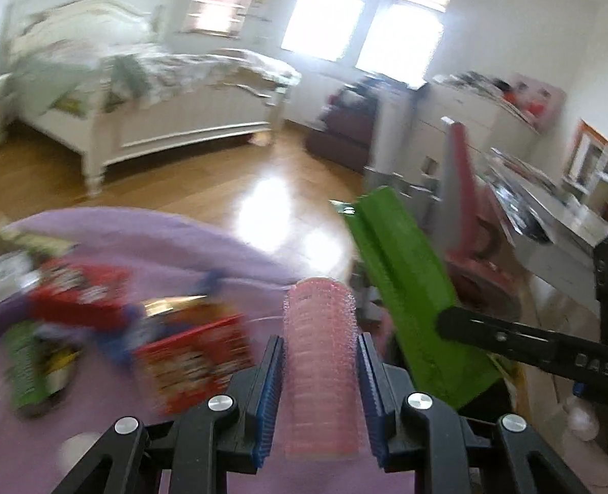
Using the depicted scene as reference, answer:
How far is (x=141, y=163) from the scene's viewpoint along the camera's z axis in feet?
5.909

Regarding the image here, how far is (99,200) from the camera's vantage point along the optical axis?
1361 mm

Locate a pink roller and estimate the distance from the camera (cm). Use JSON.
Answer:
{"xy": [321, 364], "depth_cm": 9.9}

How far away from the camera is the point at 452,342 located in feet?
0.521

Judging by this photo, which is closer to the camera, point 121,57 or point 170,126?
point 121,57

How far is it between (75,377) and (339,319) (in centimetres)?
22.1

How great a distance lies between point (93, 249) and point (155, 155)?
1946mm

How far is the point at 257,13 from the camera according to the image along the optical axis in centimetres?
334.4

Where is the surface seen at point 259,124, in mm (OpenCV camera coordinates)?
(-395, -1074, 2605)

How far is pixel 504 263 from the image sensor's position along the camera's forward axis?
3.586ft

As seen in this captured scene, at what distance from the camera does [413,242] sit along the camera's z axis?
0.181 metres

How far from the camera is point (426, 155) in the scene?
2.540 meters

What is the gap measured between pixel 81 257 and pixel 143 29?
13.121 ft

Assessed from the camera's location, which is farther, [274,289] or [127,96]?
[127,96]

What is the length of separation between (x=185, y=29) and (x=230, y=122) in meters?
2.401

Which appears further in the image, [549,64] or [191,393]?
[549,64]

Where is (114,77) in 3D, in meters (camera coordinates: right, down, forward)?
(-0.913, -0.826, 1.148)

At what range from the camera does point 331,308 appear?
0.113 meters
